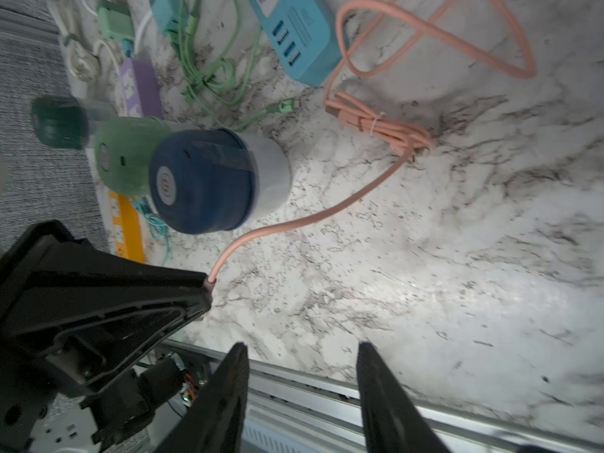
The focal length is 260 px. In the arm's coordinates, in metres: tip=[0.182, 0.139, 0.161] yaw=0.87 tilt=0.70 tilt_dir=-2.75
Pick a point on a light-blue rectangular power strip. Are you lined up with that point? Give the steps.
Light-blue rectangular power strip: at (295, 17)
Going straight down, the gripper lands at: (415, 252)
Error right in the picture ≈ -0.098 m
Error up in the picture ≈ 0.176 m
Picture right, in the arm's axes = (cos(yaw), sin(yaw)) = (cos(0.87), sin(0.87)) = (0.645, 0.764)
Picture up, in the arm's axes = (-sin(yaw), cos(yaw)) = (-0.764, 0.645)
Move = error right × picture right + error up × picture up = -0.098 × (0.645, 0.764) + 0.176 × (-0.764, 0.645) = (-0.198, 0.039) m
Target = tip + move = (0.182, 0.139) + (-0.198, 0.039) = (-0.016, 0.178) m
Length of the move = √((-0.198)² + 0.039²) = 0.202 m
Lined up (within 0.02 m)? 0.202 ≥ 0.02, so no
